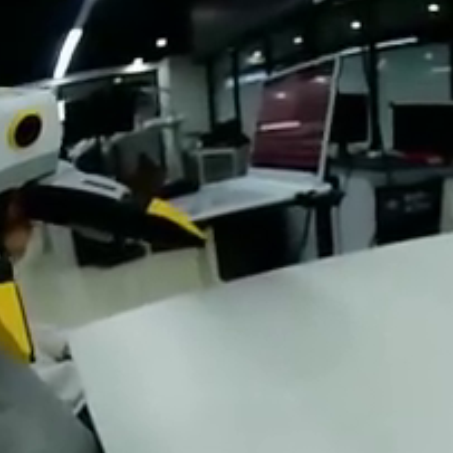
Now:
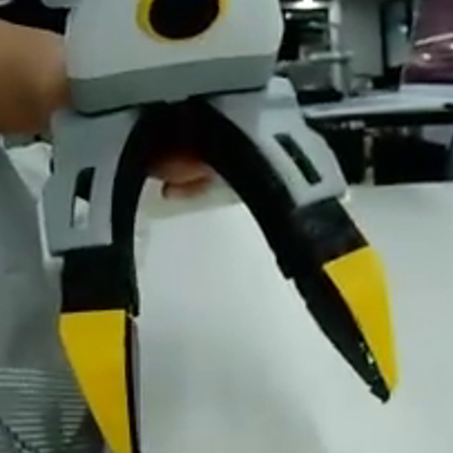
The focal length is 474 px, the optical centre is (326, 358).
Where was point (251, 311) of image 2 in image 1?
[194, 410]
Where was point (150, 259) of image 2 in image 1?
[85, 373]
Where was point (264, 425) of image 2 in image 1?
out of view
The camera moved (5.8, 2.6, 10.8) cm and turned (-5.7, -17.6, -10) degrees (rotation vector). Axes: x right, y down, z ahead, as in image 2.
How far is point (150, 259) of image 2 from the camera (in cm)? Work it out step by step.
Match in image 1: (85, 373)
Lens distortion: too large to triangulate
Estimated depth ~ 40.6 cm
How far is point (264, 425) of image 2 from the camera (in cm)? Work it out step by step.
Match in image 1: out of view, so can't triangulate
Estimated depth ~ 21.4 cm
